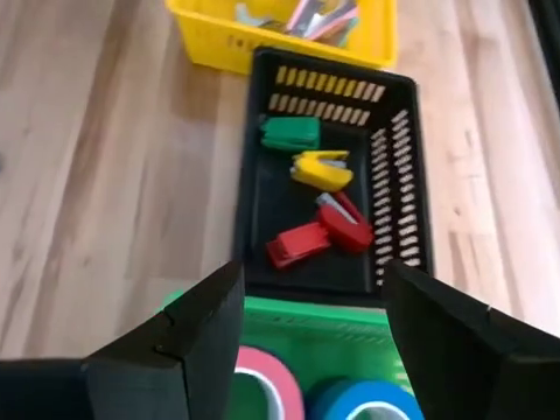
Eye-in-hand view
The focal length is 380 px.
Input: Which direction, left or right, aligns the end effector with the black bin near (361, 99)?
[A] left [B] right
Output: [B]
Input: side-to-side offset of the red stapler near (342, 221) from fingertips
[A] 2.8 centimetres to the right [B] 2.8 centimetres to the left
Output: [A]
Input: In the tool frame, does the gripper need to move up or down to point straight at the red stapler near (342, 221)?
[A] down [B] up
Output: [A]
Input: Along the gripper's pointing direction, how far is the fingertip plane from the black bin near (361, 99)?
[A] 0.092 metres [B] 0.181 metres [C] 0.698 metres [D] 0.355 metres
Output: [B]
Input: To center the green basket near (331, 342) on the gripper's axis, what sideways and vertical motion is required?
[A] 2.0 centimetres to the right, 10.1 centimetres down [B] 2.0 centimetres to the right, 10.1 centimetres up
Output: [A]
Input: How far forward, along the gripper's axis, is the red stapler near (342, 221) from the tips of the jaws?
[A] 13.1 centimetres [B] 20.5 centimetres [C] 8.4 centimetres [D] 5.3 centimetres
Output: [A]
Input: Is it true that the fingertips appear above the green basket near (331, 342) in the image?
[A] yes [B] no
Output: [A]
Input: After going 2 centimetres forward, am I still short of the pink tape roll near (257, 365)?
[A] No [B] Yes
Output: [B]
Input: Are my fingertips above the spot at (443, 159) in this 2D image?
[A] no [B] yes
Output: [A]
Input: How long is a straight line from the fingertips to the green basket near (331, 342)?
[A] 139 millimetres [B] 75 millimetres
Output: [A]
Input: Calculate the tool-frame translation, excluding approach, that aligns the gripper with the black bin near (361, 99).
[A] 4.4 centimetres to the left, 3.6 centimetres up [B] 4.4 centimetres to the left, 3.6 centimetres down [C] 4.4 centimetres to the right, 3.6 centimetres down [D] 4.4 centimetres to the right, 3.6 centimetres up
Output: [D]
